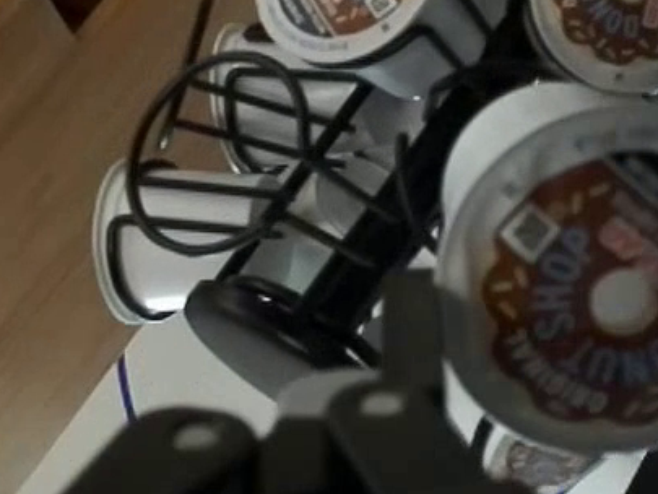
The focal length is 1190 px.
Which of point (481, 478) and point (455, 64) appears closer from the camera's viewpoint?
point (481, 478)

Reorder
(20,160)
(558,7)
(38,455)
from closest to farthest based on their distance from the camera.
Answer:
(558,7), (20,160), (38,455)

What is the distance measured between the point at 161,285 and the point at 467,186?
202mm

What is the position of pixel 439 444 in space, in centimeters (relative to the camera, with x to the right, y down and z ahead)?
(1.1, 1.9, 11.7)

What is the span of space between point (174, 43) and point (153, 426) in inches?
14.34

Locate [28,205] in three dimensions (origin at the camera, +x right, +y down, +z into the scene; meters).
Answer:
(-0.107, -0.015, 0.432)

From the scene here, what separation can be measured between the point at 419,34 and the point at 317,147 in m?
0.053

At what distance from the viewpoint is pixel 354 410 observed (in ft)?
0.406

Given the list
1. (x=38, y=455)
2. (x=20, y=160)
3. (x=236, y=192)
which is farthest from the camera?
(x=38, y=455)

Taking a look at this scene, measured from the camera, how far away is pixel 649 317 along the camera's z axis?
15.8cm

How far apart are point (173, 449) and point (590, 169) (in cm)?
6.8

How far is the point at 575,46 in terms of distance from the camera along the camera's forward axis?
0.907 ft

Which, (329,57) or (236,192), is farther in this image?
(236,192)

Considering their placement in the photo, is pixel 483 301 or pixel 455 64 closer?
pixel 483 301

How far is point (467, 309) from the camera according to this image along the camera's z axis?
0.515ft

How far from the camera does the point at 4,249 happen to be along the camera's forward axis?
430mm

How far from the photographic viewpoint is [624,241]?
0.155m

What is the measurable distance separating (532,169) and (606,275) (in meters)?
0.018

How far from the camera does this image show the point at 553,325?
15.8 centimetres

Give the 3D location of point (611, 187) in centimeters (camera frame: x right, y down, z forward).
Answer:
(3.7, -0.8, 15.3)

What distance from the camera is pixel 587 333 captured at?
0.158m

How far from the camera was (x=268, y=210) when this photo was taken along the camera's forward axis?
1.057ft

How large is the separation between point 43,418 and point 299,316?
23.4cm
